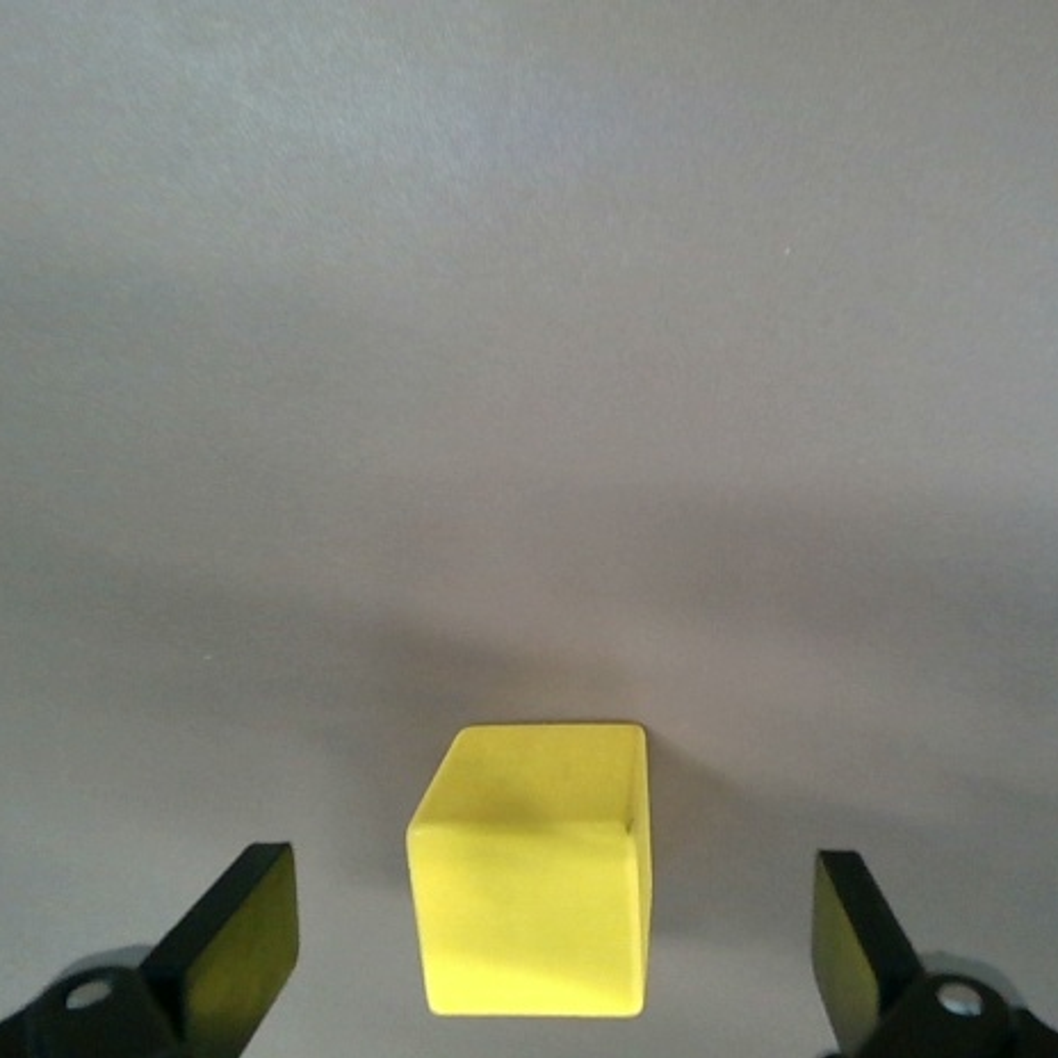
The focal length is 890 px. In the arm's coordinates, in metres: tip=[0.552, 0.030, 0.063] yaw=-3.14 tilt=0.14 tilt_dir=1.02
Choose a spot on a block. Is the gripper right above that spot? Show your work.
Block: pixel (532, 872)
Going straight down, the gripper lands at: (580, 790)
Error right in the image ≈ -0.010 m
Error up in the image ≈ -0.013 m
Image right, in the arm's axes = (cos(yaw), sin(yaw)) = (cos(-3.14), sin(-3.14)) = (-1.000, -0.002)
Image up, in the arm's axes = (-sin(yaw), cos(yaw)) = (0.002, -1.000)
Move = error right × image right + error up × image up = -0.010 × (-1.000, -0.002) + (-0.013) × (0.002, -1.000) = (0.010, 0.013) m
Goal = tip + move = (0.552, 0.030) + (0.010, 0.013) = (0.562, 0.043) m
Length of the move = √(0.010² + 0.013²) = 0.016 m
Lined up (within 0.02 m)? 0.016 < 0.02, so yes
